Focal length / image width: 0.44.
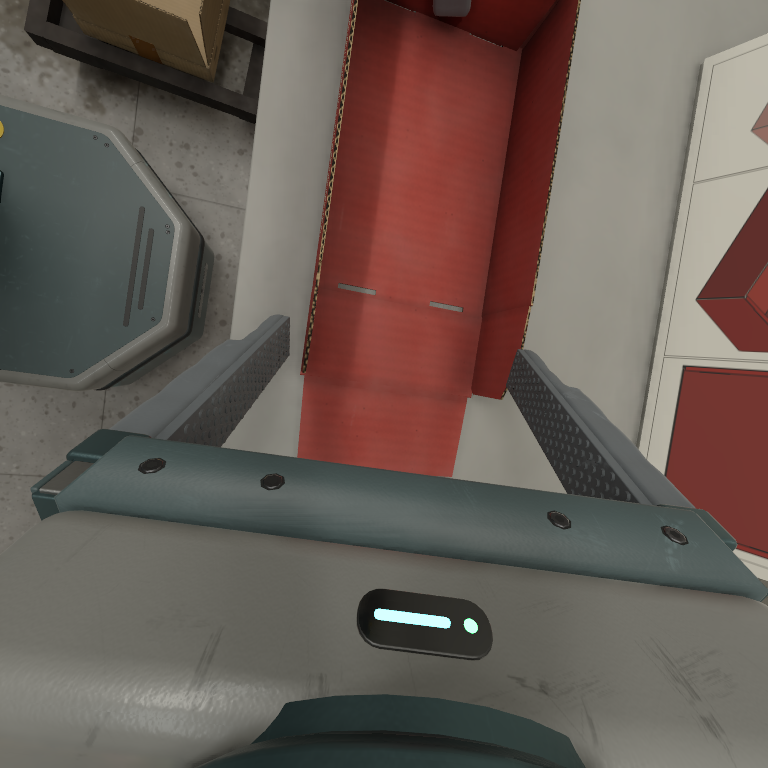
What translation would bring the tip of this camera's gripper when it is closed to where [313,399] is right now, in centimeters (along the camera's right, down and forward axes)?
(-6.1, 3.0, 5.0)

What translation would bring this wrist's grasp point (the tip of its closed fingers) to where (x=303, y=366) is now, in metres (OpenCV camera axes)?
(-0.057, 0.008, 0.002)

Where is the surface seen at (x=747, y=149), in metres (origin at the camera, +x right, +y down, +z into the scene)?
(0.291, -0.188, 0.287)

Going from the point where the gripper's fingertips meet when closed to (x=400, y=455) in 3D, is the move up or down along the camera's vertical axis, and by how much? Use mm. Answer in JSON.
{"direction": "down", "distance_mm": 73}

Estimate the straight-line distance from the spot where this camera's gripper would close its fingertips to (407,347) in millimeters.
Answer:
64

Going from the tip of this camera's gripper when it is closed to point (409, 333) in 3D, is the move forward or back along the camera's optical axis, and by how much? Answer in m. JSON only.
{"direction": "forward", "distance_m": 0.063}

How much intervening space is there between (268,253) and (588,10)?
326 millimetres

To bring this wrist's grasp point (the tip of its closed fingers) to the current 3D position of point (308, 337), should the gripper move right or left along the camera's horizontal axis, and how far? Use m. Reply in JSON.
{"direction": "left", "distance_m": 0.052}

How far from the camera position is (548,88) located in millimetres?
236

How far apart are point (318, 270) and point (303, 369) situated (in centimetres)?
5.7

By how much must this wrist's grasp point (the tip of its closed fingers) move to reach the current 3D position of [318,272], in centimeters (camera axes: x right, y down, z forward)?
(-4.6, -4.2, -1.2)

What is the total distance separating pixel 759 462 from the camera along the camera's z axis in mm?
268

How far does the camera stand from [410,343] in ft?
0.889

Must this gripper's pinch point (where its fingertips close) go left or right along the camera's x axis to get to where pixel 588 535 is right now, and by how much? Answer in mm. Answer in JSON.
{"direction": "right", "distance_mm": 30}

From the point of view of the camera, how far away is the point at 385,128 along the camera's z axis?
0.841 ft

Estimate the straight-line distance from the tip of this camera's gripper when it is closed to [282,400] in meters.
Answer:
0.099

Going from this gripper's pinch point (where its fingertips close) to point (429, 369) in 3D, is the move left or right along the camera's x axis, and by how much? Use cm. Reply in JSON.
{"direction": "right", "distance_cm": 2.5}

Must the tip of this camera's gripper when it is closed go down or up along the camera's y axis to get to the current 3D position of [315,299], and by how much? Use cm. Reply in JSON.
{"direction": "up", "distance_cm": 2.8}

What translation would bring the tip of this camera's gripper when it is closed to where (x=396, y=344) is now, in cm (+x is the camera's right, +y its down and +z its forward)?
(-0.1, -1.1, 6.1)
